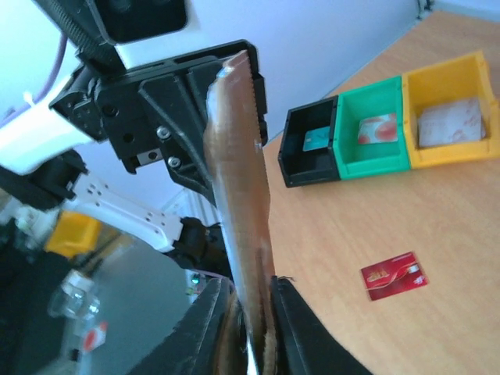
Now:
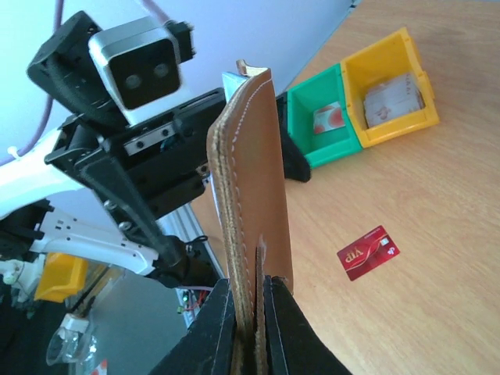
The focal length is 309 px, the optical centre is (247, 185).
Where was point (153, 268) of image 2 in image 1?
[173, 248]
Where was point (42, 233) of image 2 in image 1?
[74, 194]
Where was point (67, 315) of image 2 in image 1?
[73, 271]
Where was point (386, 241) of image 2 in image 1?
[415, 268]
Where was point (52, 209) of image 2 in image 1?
[87, 172]
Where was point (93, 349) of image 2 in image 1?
[95, 310]
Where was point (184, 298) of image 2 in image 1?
[194, 280]
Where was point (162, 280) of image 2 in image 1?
[178, 260]
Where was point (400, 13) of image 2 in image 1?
[472, 35]
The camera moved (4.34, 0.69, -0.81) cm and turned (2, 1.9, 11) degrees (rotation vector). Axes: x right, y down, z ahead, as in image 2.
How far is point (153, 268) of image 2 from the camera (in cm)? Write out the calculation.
In image 1: (173, 248)
Lens distortion: small
Corrected for the turn = (173, 248) rotated by (-2, -1.9, -11) degrees = (176, 274)
Shift in x = 176 - 153 = 23 px
Pixels from centre = 176 - 247 = -71 px
Depth = (focal length · move right - pixels from centre · move ahead) / shift = (309 · 4.34 - (-71) · (-0.81)) / 23 = (1341.06 - 57.51) / 23 = 1283.55 / 23 = 55.8 cm
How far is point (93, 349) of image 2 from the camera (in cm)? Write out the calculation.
In image 1: (95, 310)
Lens distortion: small
Corrected for the turn = (95, 310) rotated by (-2, -1.9, -11) degrees = (108, 354)
Shift in x = 108 - 93 = 15 px
Pixels from centre = 108 - 247 = -139 px
Depth = (focal length · move right - pixels from centre · move ahead) / shift = (309 · 4.34 - (-139) · (-0.81)) / 15 = (1341.06 - 112.59) / 15 = 1228.47 / 15 = 81.9 cm
